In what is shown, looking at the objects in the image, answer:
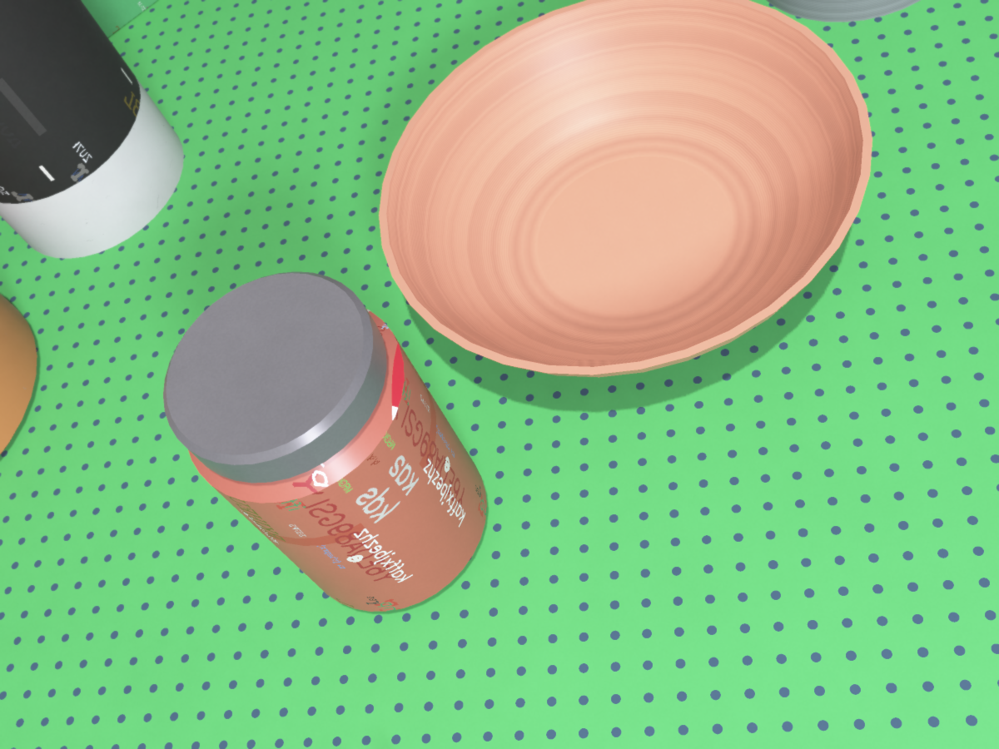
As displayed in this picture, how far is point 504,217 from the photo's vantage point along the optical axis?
0.474 m

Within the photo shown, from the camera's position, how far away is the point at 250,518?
0.347 metres

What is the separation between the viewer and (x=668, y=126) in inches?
18.77

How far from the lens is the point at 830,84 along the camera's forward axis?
0.424 m

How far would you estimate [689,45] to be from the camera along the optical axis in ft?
1.537

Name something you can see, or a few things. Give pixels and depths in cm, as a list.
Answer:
- bowl (625,184): 47.1 cm

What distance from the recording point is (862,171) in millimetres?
393

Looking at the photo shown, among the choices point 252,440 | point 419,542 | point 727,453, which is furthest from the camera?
point 727,453

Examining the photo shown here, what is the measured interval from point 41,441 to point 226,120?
0.587 feet

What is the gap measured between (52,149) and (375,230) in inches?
5.44

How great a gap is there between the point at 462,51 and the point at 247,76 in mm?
112

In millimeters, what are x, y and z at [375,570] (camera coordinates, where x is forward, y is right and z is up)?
(370, -39, -62)

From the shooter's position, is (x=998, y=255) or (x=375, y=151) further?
(x=375, y=151)

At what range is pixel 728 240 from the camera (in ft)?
1.452

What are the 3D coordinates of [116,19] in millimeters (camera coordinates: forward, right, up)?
(623, -203, 189)

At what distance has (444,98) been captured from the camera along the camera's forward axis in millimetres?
471

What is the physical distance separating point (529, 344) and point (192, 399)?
138 mm

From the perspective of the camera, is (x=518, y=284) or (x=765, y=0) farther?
(x=765, y=0)
